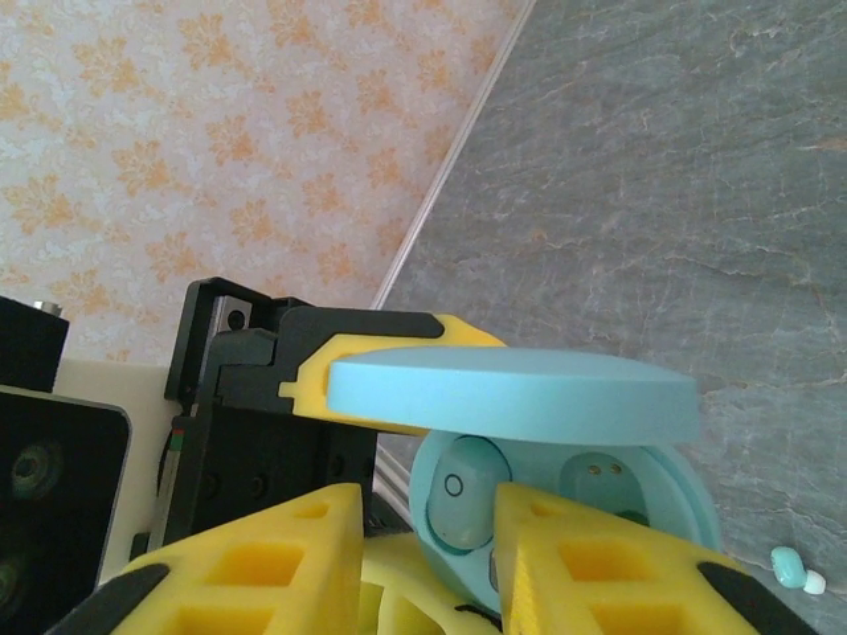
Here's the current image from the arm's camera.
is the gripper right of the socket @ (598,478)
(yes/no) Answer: No.
